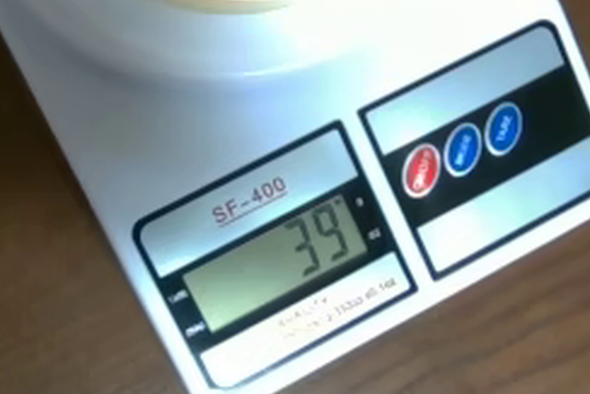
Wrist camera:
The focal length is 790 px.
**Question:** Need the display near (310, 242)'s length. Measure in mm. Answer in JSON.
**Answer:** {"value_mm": 51}

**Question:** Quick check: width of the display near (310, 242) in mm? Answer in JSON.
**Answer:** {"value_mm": 18}

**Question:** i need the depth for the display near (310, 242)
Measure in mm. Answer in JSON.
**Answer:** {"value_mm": 227}

